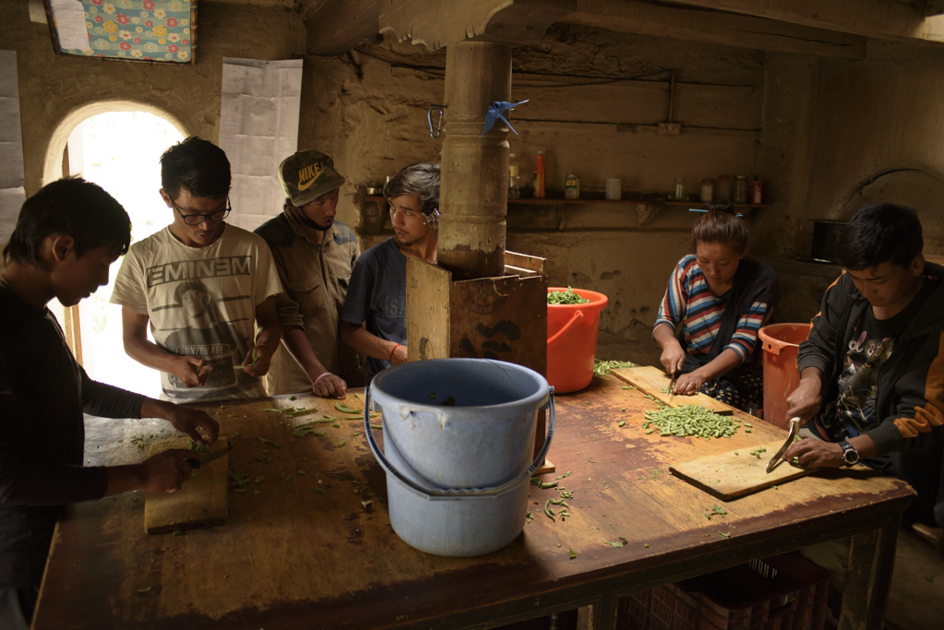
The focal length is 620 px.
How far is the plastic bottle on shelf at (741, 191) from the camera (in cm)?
637.5
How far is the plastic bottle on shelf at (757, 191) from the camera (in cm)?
638.3
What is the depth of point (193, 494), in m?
1.869
